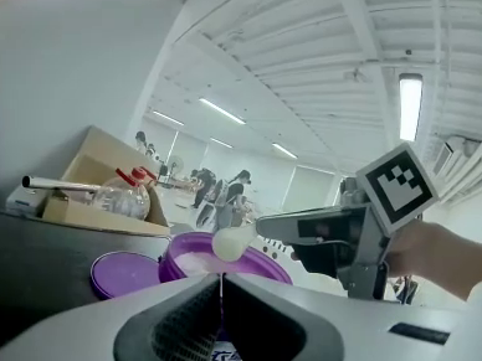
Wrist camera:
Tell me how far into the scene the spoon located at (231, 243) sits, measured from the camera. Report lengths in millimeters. ~248 millimeters
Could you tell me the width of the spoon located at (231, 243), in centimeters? ~5.4 centimeters
